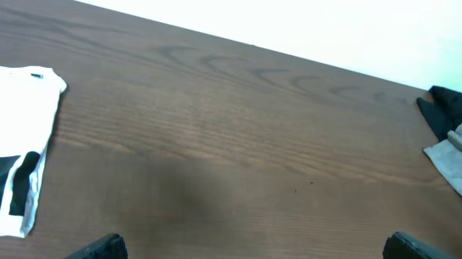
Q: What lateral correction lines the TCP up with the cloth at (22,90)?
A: 12.4 inches to the left
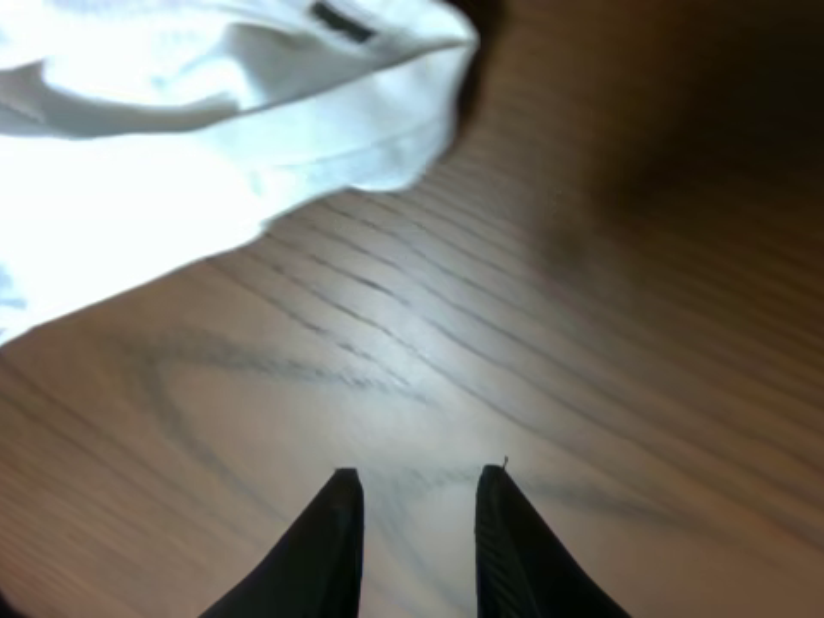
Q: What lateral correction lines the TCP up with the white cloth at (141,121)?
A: 2.9 inches to the left
